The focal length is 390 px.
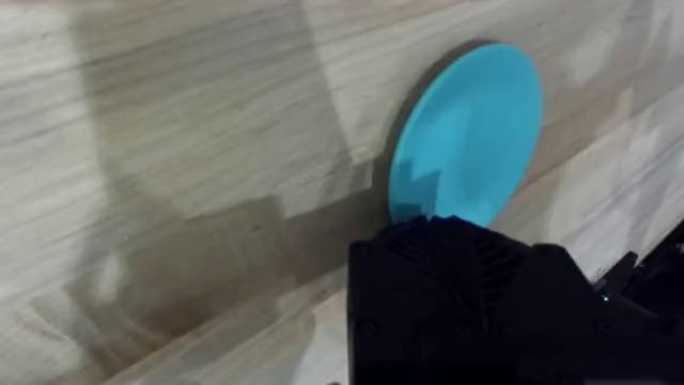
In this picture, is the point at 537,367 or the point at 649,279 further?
the point at 649,279

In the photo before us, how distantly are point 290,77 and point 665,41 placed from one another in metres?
0.346

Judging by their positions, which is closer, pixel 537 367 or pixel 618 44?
pixel 537 367

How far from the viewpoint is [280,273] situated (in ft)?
0.575

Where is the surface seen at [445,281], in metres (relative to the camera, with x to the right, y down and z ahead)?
(0.039, 0.032, 0.144)

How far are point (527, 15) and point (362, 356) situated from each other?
191mm

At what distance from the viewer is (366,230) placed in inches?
7.77

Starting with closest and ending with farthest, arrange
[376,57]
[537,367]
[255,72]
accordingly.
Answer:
[537,367]
[255,72]
[376,57]

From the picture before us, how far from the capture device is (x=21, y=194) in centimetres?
10.8

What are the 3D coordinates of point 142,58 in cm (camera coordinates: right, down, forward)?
(-5.6, -3.9, 11.1)

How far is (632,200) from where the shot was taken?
0.445 m

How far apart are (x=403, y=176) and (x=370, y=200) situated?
0.020 metres

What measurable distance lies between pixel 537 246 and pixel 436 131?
6.9 centimetres

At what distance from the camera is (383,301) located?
135mm

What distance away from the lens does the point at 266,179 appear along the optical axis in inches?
5.97

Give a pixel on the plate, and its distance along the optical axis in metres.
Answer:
[469, 135], 0.207 metres

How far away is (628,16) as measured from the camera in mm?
266

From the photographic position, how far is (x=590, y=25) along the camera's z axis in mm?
242
